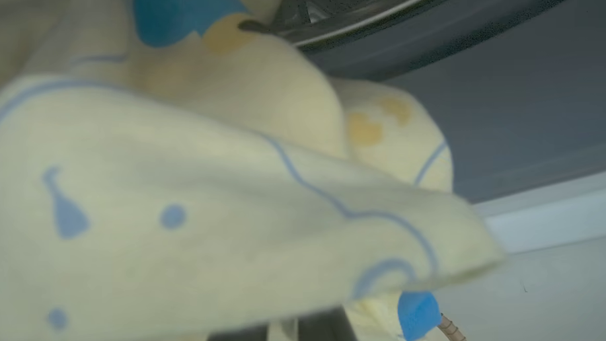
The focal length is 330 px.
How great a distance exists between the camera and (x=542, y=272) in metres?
0.474

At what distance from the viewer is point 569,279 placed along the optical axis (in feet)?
1.561

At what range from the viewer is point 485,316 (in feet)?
1.452

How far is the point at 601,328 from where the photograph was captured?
45.8 cm

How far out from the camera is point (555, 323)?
454 millimetres

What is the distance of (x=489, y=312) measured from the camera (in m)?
0.445

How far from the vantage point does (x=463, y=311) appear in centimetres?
44.0
